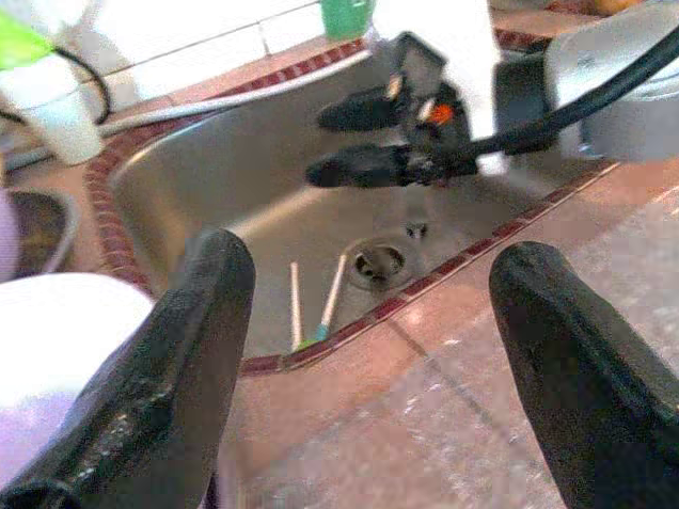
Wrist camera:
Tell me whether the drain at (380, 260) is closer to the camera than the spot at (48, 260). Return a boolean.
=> False
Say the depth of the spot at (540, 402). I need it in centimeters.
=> 8.2 cm from the camera.
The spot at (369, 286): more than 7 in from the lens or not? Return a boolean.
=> True
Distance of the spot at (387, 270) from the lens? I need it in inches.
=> About 17.3 in.
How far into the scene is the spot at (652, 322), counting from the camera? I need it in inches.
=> Maybe 6.4 in.
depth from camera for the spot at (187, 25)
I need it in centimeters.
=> Close to 45.1 cm.
